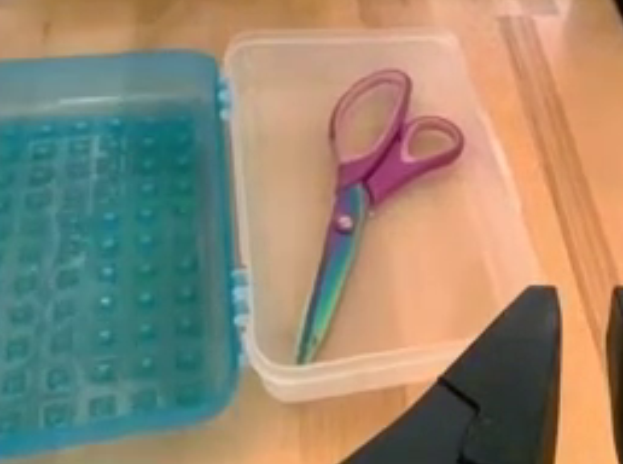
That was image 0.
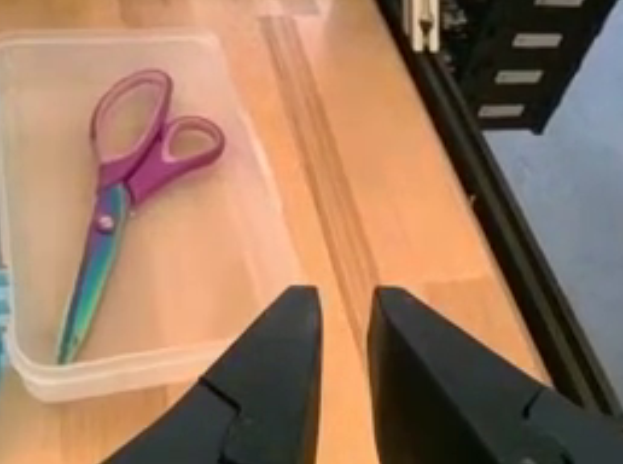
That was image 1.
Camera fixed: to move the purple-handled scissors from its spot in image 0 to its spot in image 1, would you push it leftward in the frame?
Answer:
yes
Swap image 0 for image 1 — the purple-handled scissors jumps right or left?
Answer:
left
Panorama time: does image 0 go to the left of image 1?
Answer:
yes
